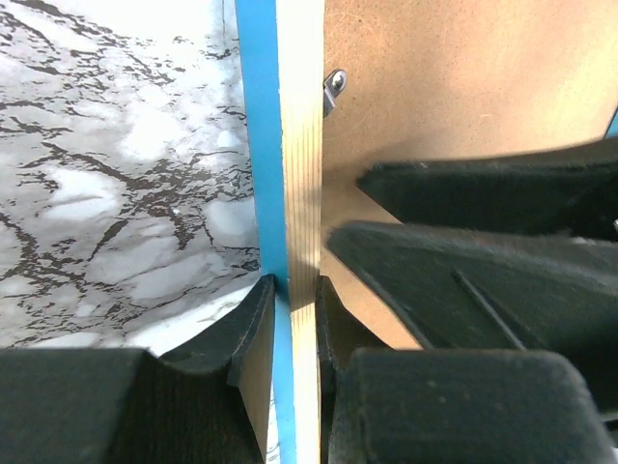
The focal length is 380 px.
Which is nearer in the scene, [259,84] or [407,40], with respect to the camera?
[259,84]

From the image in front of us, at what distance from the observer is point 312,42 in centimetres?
9.9

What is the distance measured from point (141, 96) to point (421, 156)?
0.117m

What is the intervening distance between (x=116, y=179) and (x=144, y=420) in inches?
3.32

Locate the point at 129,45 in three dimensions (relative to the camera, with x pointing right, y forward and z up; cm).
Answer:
(-4.4, 9.1, 4.6)

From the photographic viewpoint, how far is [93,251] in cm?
10.9

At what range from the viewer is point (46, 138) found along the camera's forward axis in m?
0.089

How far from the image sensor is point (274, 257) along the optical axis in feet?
0.461

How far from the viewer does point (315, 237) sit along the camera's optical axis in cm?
13.5

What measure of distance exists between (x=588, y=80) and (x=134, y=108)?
0.271 meters

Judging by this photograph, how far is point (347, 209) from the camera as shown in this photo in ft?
0.506

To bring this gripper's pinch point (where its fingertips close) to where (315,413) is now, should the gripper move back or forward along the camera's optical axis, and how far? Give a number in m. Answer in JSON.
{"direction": "forward", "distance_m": 0.050}

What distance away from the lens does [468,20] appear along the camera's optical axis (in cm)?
14.5

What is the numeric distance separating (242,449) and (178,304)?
7.5 cm

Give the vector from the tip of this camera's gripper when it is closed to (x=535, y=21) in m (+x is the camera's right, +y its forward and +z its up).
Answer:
(0.110, 0.023, 0.118)

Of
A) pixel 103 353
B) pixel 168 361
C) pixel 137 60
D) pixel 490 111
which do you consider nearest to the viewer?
pixel 103 353

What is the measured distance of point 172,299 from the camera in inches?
5.26

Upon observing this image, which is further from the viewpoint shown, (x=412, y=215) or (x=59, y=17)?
(x=412, y=215)

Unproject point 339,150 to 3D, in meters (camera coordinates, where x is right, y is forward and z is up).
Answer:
(0.010, 0.137, 0.031)

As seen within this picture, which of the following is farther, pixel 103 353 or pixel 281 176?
pixel 281 176

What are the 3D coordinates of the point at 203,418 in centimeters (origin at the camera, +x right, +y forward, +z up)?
(-1.5, 5.3, -2.5)

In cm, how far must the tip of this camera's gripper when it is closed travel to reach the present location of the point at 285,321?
1.7

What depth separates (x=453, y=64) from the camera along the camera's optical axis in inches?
5.96

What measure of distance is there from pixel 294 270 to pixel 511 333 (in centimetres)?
7.2

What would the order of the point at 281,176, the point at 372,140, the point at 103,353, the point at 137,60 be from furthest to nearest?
the point at 372,140 → the point at 281,176 → the point at 137,60 → the point at 103,353

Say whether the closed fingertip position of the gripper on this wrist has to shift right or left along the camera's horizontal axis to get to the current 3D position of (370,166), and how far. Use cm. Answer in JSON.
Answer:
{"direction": "right", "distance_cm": 3.0}

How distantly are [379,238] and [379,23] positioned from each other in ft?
0.235
